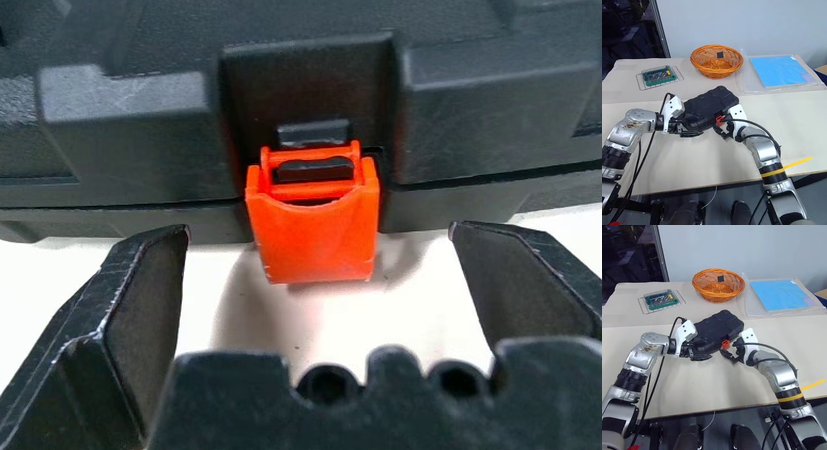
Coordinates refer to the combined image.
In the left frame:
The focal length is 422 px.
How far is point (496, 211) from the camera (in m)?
0.113
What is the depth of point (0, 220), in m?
0.115
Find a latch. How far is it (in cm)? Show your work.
Position in the image: (313, 217)
Opposite edges: (248, 216), (378, 209)
Span in the image = sqrt((378 - 248)^2 + (216 - 209)^2) = 130 px
True span: about 2.8 cm
Distance = focal length * true span / span in the image = 422 * 2.8 / 130 = 9.1 cm
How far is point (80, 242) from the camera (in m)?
0.135
